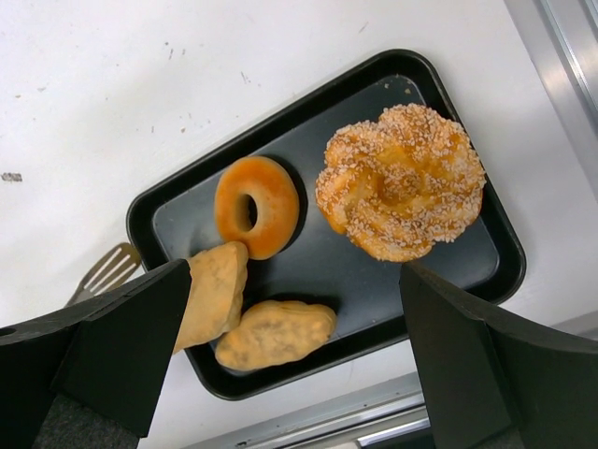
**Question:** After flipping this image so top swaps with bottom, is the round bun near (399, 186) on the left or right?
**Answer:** right

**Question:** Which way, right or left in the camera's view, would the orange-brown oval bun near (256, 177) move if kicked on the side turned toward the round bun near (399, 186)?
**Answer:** left

